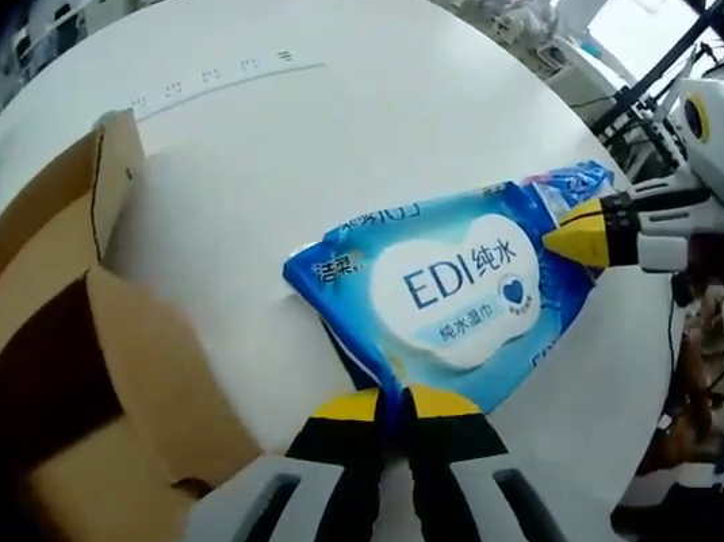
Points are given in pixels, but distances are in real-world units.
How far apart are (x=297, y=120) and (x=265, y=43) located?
172mm

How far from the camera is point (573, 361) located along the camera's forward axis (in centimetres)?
17.3

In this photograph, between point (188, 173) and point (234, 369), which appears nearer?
point (234, 369)

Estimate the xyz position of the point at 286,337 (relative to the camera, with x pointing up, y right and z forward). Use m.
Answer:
(-0.035, -0.041, 0.148)

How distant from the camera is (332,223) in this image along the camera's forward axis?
17.8 cm

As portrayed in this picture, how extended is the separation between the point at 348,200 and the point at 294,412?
0.440 feet

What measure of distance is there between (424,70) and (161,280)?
0.34 meters

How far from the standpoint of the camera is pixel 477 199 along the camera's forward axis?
0.15 metres

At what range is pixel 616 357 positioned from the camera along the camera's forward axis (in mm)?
182

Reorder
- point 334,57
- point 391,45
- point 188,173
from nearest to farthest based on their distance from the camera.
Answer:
point 188,173 → point 334,57 → point 391,45

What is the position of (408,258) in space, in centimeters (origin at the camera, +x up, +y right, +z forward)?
(0.6, 2.1, 13.2)

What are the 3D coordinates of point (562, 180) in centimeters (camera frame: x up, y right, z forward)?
(7.1, 15.5, 17.5)

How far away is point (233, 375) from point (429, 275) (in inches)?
4.49

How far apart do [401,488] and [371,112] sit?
0.28 m

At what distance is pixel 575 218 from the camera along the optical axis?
0.14 meters

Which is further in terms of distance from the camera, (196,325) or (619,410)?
(619,410)

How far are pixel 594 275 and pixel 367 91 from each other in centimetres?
25.8

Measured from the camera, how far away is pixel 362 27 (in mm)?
309

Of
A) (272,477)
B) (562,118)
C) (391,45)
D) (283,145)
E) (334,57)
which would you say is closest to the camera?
(272,477)

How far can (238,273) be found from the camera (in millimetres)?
155

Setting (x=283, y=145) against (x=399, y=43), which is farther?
(x=399, y=43)

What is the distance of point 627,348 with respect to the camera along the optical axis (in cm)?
18.9

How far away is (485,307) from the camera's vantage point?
131 mm
